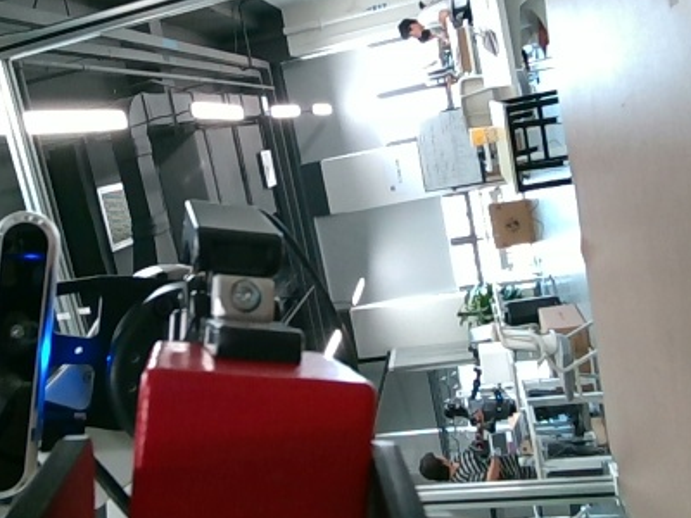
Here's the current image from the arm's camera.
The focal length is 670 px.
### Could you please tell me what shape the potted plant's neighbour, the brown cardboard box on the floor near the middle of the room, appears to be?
The cardboard box looks roughly square from this angle.

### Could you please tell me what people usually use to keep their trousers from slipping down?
A belt

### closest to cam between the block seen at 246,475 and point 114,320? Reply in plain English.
The closer one is the block seen at 246,475.

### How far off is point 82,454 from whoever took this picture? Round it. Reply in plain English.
Close to 15 centimeters.

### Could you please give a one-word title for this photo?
Workshop

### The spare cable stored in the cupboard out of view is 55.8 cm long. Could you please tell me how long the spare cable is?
55.8 cm

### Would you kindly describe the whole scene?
The photo shows an indoor workspace turned on its side, with desks, chairs, boxes, a plant and bright ceiling lights. A couple of people can be seen in the background. A bright red part and some dark camera-like equipment fill much of the foreground.

